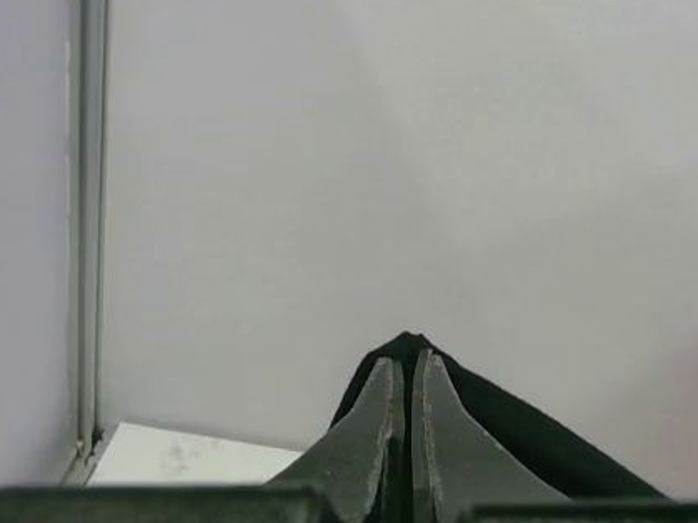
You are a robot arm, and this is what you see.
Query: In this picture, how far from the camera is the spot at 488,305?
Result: 33 inches
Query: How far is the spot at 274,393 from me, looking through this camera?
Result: 36 inches
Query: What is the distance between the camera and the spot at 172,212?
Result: 31 inches
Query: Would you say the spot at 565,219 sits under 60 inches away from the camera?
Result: yes
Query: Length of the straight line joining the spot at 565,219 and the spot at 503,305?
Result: 5 inches
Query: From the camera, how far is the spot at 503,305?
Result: 33 inches
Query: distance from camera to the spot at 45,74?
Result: 26 inches
